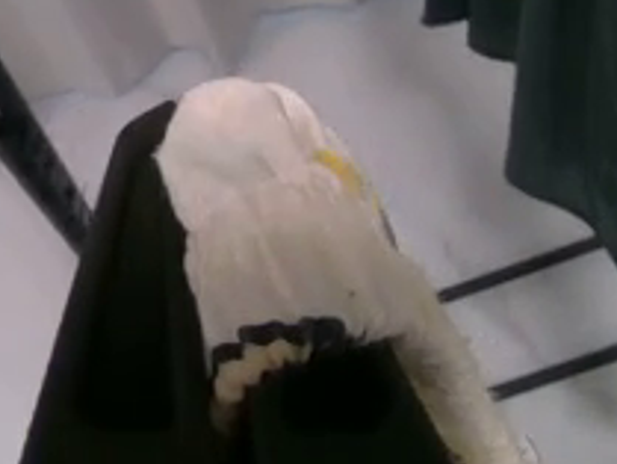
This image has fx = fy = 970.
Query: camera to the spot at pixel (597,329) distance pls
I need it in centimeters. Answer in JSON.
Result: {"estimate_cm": 129}
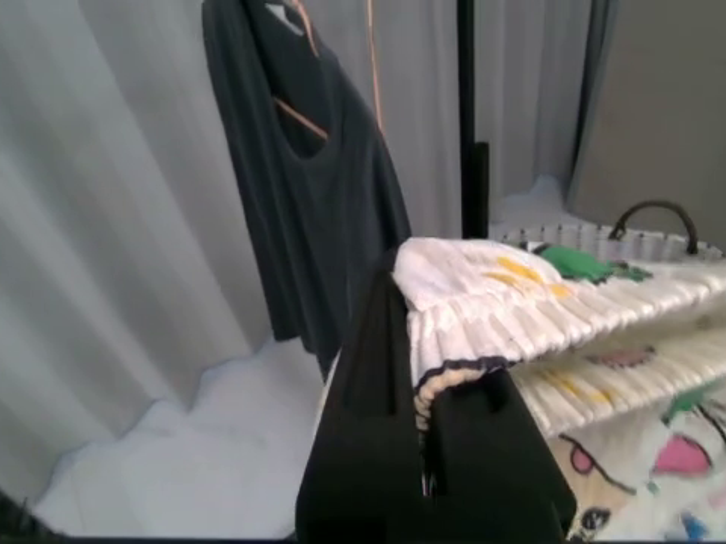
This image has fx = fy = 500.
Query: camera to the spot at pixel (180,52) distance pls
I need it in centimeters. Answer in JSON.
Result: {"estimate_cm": 96}
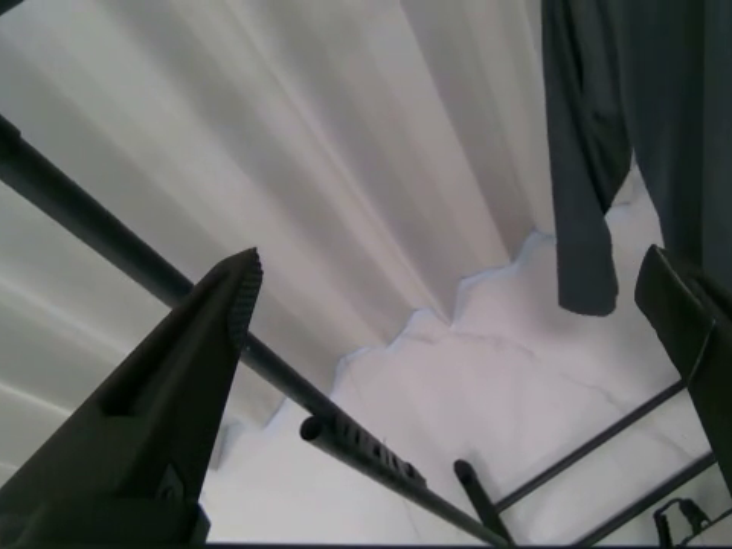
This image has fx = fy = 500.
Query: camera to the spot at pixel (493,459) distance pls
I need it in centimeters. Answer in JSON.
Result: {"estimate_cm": 108}
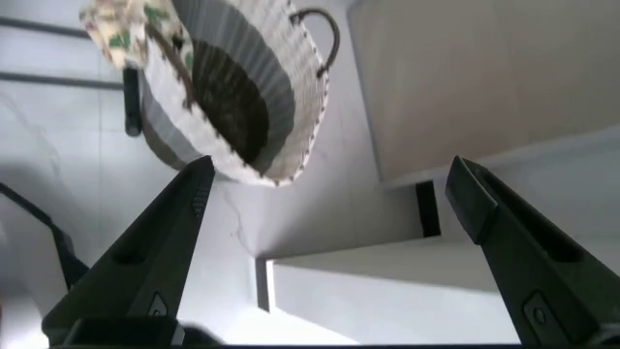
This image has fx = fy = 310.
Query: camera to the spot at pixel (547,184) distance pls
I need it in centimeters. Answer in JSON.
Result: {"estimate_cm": 90}
